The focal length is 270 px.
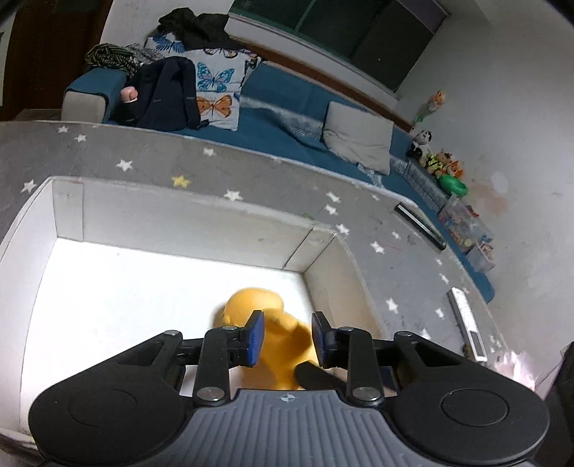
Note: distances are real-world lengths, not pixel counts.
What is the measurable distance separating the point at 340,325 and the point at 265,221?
120 millimetres

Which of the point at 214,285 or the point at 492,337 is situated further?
the point at 492,337

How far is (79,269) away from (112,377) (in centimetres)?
17.6

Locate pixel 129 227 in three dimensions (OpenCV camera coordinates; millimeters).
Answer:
(-137, -22, 199)

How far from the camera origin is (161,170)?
0.318 m

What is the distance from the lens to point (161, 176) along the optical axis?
0.310 metres

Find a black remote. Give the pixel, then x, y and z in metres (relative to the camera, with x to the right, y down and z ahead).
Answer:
(419, 224), at (0.320, -0.070, 0.595)

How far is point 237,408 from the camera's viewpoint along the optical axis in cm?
5.5

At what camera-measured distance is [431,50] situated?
198.8cm

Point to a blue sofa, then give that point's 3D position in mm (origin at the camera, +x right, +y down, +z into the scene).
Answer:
(287, 119), at (-12, -907, 1652)

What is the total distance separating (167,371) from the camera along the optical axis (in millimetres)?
70

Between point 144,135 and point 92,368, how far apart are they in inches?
16.23

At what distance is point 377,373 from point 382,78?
315.8cm

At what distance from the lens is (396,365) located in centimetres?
8.7

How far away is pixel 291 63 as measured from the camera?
1705 millimetres

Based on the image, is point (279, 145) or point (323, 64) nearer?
point (279, 145)

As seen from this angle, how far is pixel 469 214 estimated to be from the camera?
5.272 feet

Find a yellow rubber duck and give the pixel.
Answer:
(267, 323)

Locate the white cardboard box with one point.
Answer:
(187, 219)

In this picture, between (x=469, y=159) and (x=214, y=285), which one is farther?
(x=469, y=159)

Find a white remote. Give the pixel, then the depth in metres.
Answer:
(466,323), 0.386 metres

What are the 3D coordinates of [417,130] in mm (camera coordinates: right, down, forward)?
(1297, -1235, 2277)
